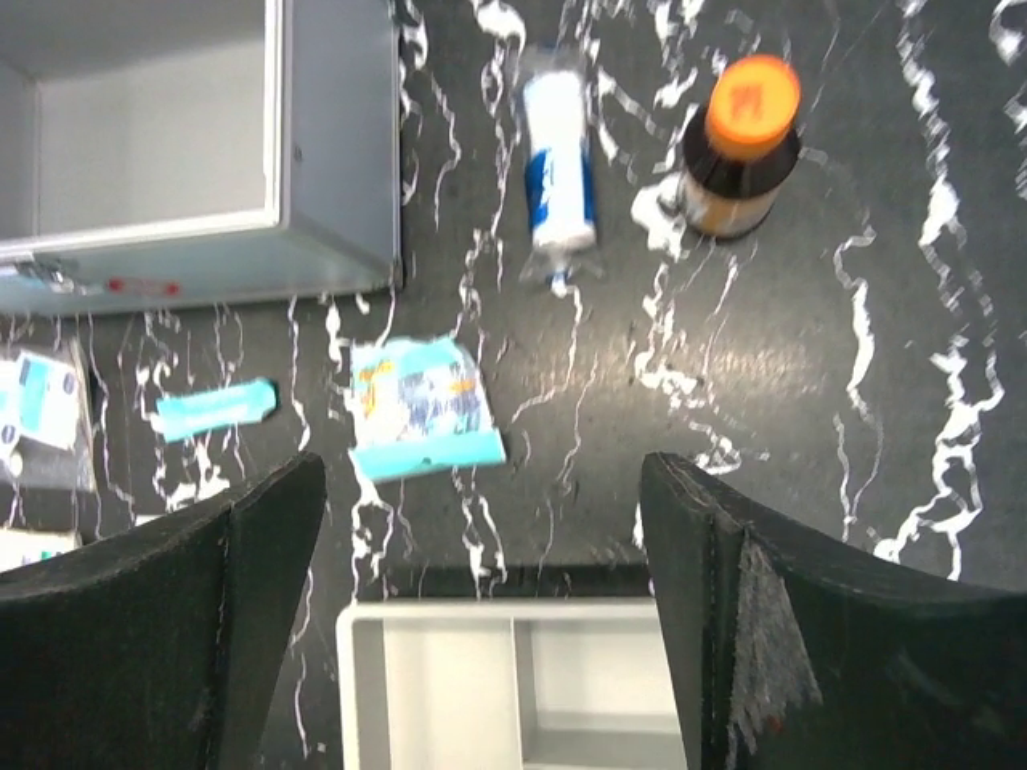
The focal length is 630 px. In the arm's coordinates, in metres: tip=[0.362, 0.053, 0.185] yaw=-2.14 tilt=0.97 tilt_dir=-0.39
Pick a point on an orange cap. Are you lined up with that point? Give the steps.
Orange cap: pixel (755, 103)
Where the gripper would land if lowered straight down: (579, 446)
Offset right in the picture ≈ 0.074 m
Offset up in the picture ≈ 0.118 m
Picture right, in the arm's axes = (cos(yaw), sin(yaw)) = (cos(-2.14), sin(-2.14)) = (-0.539, -0.842)
Picture up, in the arm's axes = (-sin(yaw), cos(yaw)) = (0.842, -0.539)
Move = offset right × picture right + offset up × picture up = 0.074 × (-0.539, -0.842) + 0.118 × (0.842, -0.539) = (0.059, -0.126) m
Goal = tip + move = (0.362, 0.053) + (0.059, -0.126) = (0.421, -0.073) m
Length of the move = √(0.059² + (-0.126)²) = 0.139 m
Lined up (within 0.02 m)? 0.139 ≥ 0.02, so no
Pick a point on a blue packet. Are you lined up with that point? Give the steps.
Blue packet: pixel (422, 417)
Where the gripper would land if lowered straight down: (579, 446)
Offset right in the picture ≈ -0.078 m
Offset up in the picture ≈ 0.015 m
Picture right, in the arm's axes = (cos(yaw), sin(yaw)) = (cos(-2.14), sin(-2.14)) = (-0.539, -0.842)
Picture up, in the arm's axes = (-sin(yaw), cos(yaw)) = (0.842, -0.539)
Move = offset right × picture right + offset up × picture up = -0.078 × (-0.539, -0.842) + 0.015 × (0.842, -0.539) = (0.055, 0.058) m
Goal = tip + move = (0.362, 0.053) + (0.055, 0.058) = (0.417, 0.111) m
Length of the move = √(0.055² + 0.058²) = 0.080 m
Lined up (within 0.02 m)? 0.080 ≥ 0.02, so no
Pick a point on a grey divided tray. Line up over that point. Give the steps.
Grey divided tray: pixel (511, 682)
Where the gripper would land if lowered straight down: (579, 446)
Offset right in the picture ≈ -0.036 m
Offset up in the picture ≈ -0.119 m
Picture right, in the arm's axes = (cos(yaw), sin(yaw)) = (cos(-2.14), sin(-2.14)) = (-0.539, -0.842)
Picture up, in the arm's axes = (-sin(yaw), cos(yaw)) = (0.842, -0.539)
Move = offset right × picture right + offset up × picture up = -0.036 × (-0.539, -0.842) + (-0.119) × (0.842, -0.539) = (-0.081, 0.094) m
Goal = tip + move = (0.362, 0.053) + (-0.081, 0.094) = (0.281, 0.147) m
Length of the move = √((-0.081)² + 0.094²) = 0.124 m
Lined up before the move (within 0.02 m)? 0.124 ≥ 0.02, so no
